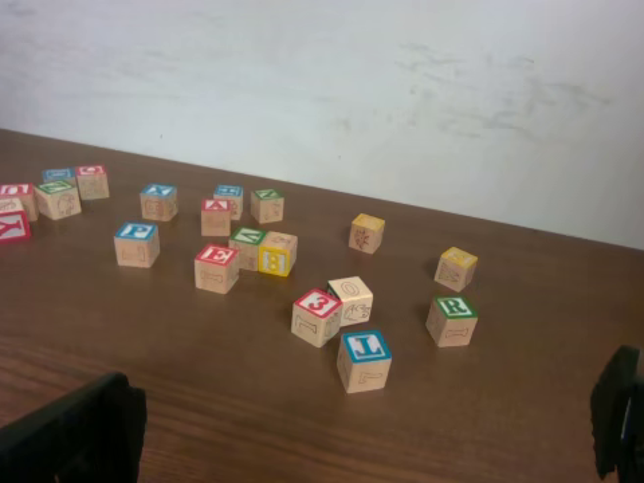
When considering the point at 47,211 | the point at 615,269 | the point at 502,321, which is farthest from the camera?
the point at 615,269

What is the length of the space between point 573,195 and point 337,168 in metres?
0.326

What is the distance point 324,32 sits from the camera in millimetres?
538

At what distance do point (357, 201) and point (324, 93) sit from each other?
15.3 cm

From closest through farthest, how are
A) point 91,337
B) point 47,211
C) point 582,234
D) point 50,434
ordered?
1. point 50,434
2. point 91,337
3. point 47,211
4. point 582,234

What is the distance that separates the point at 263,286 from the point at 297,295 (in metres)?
0.034

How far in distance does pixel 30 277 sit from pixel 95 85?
355 millimetres

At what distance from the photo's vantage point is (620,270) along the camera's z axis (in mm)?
526

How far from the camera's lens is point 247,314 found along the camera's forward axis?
14.95 inches

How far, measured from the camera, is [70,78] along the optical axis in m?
0.636

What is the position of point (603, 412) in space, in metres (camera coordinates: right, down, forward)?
(0.059, 0.036, 0.087)

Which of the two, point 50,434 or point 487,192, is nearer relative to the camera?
point 50,434

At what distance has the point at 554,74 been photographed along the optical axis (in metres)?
0.504

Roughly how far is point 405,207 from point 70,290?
1.375 ft

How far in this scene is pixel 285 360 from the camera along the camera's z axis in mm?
338

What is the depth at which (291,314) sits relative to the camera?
0.386 metres

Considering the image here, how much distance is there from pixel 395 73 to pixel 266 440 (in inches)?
17.66

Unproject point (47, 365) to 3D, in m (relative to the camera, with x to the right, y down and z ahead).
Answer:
(-0.189, 0.086, 0.311)

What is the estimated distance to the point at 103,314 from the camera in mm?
362

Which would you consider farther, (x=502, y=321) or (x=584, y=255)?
(x=584, y=255)

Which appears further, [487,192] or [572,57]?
[487,192]

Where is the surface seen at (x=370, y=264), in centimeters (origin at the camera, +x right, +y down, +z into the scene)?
(5.4, 2.6, 47.3)

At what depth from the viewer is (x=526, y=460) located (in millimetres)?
280
